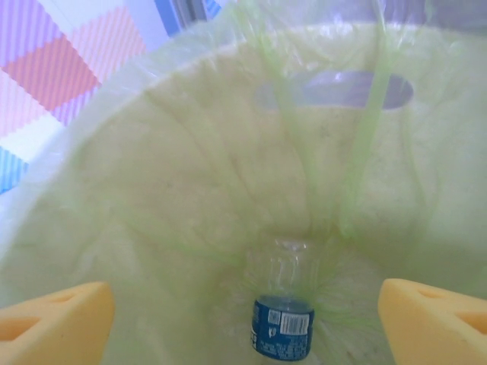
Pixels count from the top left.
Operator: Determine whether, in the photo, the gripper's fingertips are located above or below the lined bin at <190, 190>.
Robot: below
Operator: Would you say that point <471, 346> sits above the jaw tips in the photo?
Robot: no
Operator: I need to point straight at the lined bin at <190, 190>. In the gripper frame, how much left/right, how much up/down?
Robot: 3.6cm to the left / 2.3cm down
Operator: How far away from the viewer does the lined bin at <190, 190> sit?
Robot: 20.6cm
